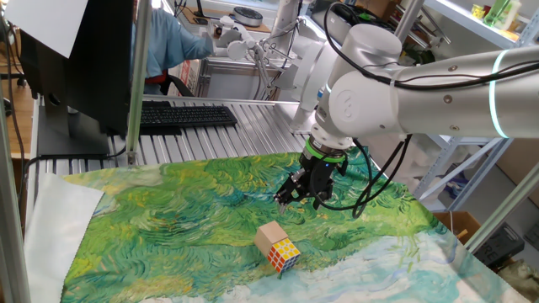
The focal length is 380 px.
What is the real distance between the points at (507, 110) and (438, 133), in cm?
9.7
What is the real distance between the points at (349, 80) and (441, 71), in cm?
12.9
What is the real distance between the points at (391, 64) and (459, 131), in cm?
18.2
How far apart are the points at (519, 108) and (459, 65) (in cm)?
8.6
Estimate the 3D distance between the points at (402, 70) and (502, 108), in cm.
14.2
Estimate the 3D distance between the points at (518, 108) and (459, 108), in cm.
6.0
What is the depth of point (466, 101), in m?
0.43
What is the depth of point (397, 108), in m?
0.50
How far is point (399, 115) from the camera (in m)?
0.50
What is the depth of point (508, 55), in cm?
40.6
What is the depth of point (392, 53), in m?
0.62
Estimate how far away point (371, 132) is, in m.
0.55
